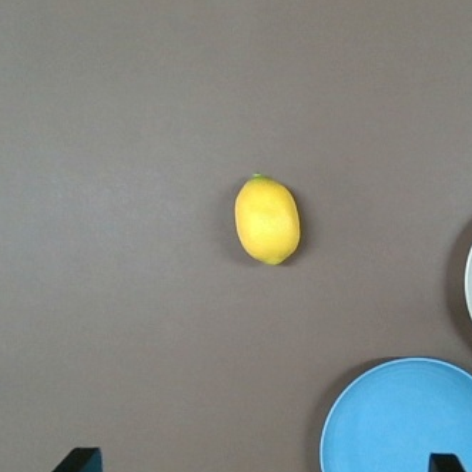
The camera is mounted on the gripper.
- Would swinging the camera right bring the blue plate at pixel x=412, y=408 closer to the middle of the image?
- yes
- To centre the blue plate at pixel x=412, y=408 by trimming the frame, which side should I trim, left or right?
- left
